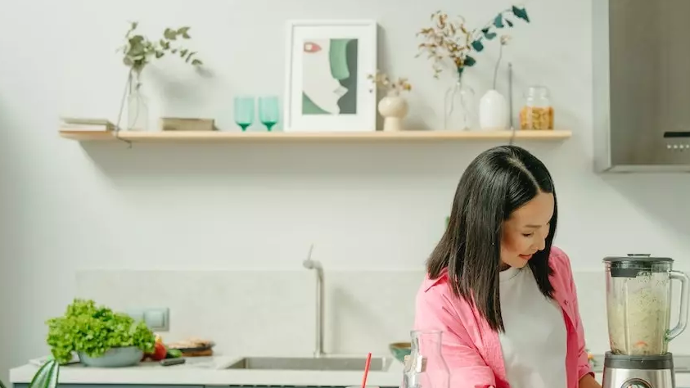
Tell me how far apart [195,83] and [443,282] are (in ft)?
6.34

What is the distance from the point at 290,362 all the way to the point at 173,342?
1.48 ft

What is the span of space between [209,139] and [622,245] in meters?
1.64

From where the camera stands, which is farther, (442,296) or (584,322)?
(584,322)

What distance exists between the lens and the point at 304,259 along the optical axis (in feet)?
11.8

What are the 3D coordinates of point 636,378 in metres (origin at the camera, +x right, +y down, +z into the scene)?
(0.56, 0.36, 1.75)

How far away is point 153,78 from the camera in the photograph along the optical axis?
12.1 ft

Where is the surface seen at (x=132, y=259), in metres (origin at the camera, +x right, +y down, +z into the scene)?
(-0.83, 0.26, 3.67)

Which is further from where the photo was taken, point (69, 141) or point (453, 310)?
point (69, 141)

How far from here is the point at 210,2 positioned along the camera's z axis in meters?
3.69

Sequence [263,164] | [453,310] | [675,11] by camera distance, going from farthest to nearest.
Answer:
1. [263,164]
2. [675,11]
3. [453,310]

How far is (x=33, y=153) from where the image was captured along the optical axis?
3721 millimetres

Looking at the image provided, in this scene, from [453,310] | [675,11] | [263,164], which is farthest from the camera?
[263,164]

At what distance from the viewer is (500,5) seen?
3.58m

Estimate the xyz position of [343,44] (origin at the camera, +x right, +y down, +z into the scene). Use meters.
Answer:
(-0.01, -0.58, 3.57)

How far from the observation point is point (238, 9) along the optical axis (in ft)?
12.1

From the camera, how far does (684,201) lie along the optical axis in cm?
349

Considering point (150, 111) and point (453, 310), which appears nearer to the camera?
point (453, 310)

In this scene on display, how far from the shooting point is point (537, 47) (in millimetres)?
3548

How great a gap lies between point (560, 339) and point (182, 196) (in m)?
1.94

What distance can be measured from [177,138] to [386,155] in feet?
2.63

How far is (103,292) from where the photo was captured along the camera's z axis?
3635 mm

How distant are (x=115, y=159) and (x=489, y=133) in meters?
1.48
